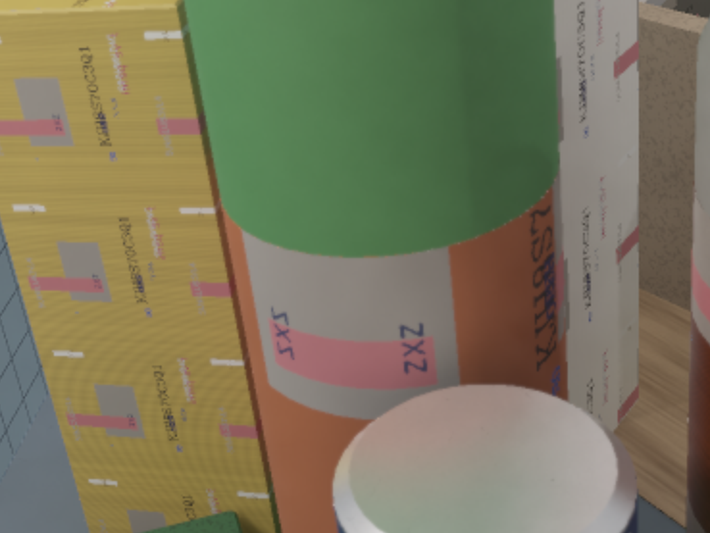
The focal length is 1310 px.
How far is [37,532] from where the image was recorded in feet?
1.538

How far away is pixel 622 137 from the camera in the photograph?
0.428 m

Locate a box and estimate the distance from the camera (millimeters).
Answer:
[118, 229], 378 millimeters

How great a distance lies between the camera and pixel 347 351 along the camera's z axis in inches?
12.73

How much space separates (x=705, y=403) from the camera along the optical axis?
0.342 meters

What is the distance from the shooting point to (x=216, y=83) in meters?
0.304

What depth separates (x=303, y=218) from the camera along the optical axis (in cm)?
30.6

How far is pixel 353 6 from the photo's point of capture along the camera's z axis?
0.900 feet

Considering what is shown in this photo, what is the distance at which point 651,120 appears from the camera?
1.683 feet
